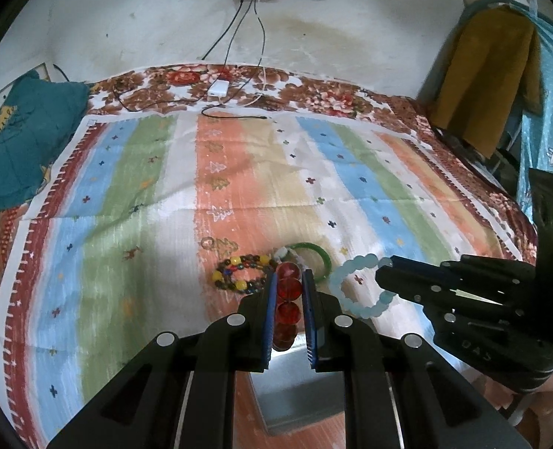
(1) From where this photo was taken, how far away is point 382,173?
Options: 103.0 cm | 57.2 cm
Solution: 57.2 cm
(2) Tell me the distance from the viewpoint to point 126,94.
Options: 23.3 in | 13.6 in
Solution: 23.3 in
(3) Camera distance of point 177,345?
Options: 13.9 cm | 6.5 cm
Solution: 6.5 cm
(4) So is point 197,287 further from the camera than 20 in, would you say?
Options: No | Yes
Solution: No
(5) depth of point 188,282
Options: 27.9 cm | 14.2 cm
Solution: 27.9 cm
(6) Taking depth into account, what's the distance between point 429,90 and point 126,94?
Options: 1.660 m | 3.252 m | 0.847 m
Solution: 1.660 m
